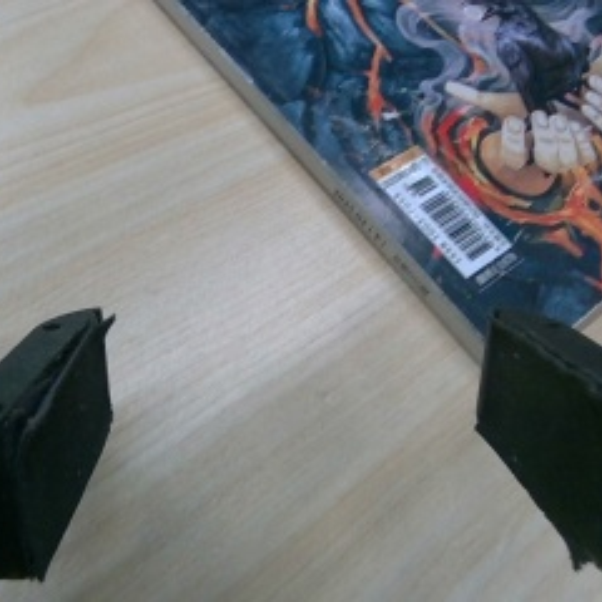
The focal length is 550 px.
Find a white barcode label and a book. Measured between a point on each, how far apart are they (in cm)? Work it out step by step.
White barcode label: pixel (415, 181), depth ≈ 15.3 cm
Book: pixel (528, 134), depth ≈ 16.9 cm
Gap in the image plane ≈ 4.5 cm
Depth gap = 16.9 - 15.3 = 1.6 cm
Straight-line distance = √(gap in the image plane² + depth gap²) = √(4.5² + 1.6²) = 4.8 cm
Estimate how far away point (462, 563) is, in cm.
11.7
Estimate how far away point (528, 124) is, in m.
0.171
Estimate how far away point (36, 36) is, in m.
0.167
